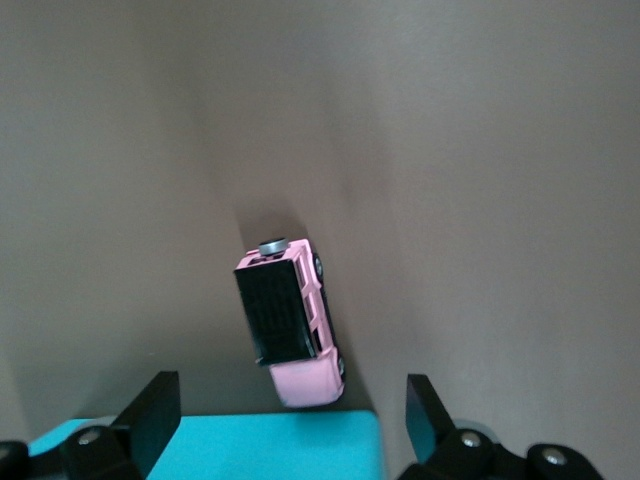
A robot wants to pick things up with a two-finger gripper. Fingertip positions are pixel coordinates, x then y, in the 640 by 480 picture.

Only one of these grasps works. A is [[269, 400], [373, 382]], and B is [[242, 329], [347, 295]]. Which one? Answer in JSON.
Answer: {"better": "B", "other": "off_balance"}

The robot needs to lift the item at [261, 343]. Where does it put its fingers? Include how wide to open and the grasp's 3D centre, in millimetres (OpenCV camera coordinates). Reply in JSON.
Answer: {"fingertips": [[242, 330], [351, 308]], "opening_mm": 85, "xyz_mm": [-20, 57, 283]}

